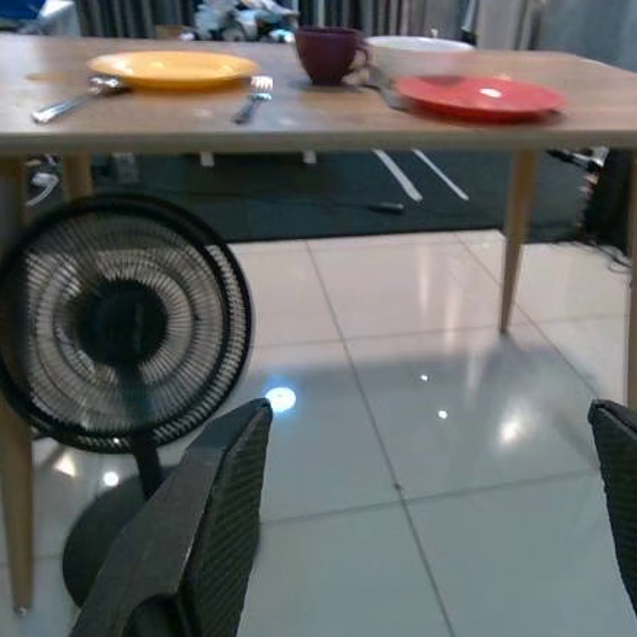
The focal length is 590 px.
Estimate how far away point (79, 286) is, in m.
0.705
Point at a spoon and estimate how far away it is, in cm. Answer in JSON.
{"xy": [105, 86], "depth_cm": 68.0}
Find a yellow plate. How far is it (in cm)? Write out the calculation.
Position in the image: (143, 69)
Edge pixels: (92, 70), (257, 70)
Apparent span = 257 - 92 = 165 px
Real span ≈ 20.1 cm
Distance = focal length × real span / apparent span = 590 × 20.1 / 165 = 71.9 cm
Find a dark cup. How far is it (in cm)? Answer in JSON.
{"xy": [328, 50], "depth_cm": 78.6}
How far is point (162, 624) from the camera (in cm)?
6.6
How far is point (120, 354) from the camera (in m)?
0.726
